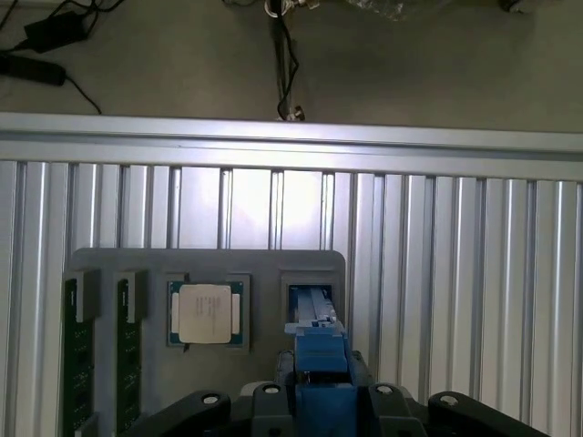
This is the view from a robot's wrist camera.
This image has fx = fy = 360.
how far is the ribbed aluminium table at (456, 273) from the disk at (318, 353) in real life
Use cm. 19.1cm.
i need the depth for the ribbed aluminium table at (456, 273)
Use cm. 27.5cm.
need distance the small square silver chip at (207, 313) to the point at (47, 244)
Use cm. 13.7cm.
Compute the depth of the disk at (318, 353) in camera coordinates. Use cm. 12.6cm.
